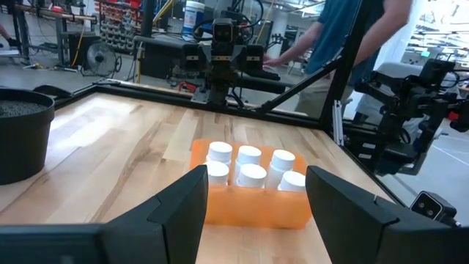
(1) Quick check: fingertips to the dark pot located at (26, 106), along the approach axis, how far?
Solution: About 0.231 metres.
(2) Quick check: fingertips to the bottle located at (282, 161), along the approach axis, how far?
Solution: About 0.246 metres.
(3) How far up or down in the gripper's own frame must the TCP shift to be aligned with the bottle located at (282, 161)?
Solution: Down: 0.115 metres.
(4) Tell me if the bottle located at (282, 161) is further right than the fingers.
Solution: Yes.
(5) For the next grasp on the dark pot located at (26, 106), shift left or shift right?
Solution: Left.
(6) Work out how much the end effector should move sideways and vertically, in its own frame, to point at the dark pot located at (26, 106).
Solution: Left: 0.311 metres, then down: 0.021 metres.
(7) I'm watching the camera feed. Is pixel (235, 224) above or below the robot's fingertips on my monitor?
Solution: Below.
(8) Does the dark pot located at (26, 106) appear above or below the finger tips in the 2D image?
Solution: Above.
